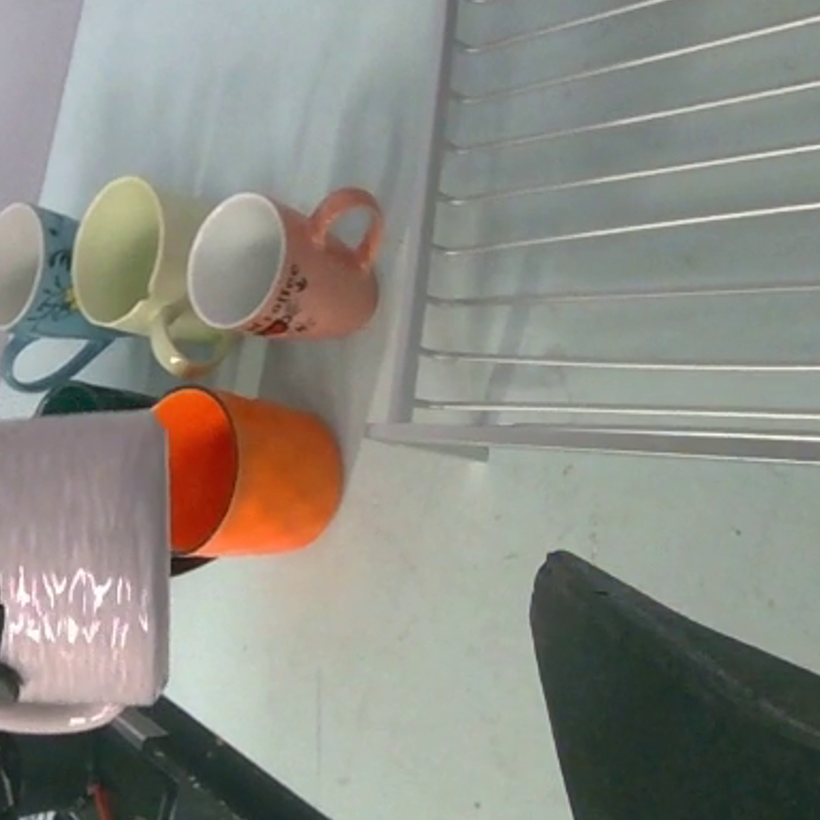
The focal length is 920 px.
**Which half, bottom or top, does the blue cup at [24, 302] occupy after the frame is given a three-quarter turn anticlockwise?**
Top

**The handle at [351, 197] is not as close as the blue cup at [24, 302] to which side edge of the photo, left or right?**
Left

